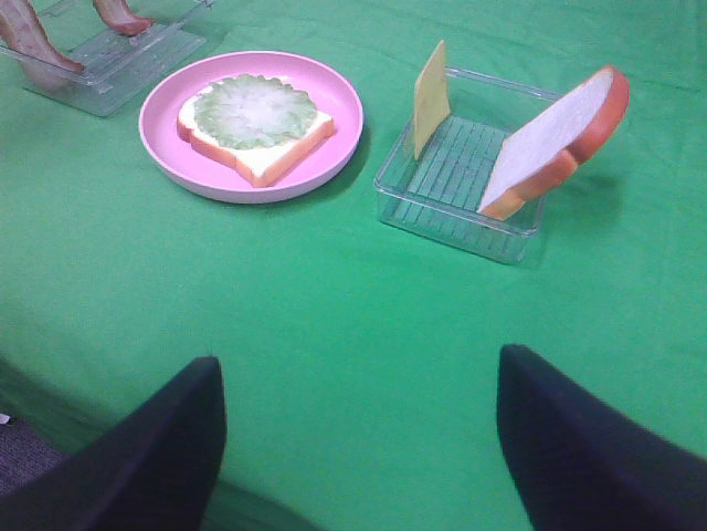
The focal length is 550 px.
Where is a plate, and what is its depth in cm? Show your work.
Pixel: (194, 172)
Edge pixels: (139, 127), (361, 127)
Span in the image = 361 - 139 = 222 px
Real span ≈ 20.0 cm
Distance from the camera = focal length × real span / span in the image = 550 × 20.0 / 222 = 49.5 cm
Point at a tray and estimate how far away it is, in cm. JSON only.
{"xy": [465, 138], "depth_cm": 55.3}
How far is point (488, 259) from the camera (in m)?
0.46
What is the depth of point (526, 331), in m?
0.41
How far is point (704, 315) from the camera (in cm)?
43.0
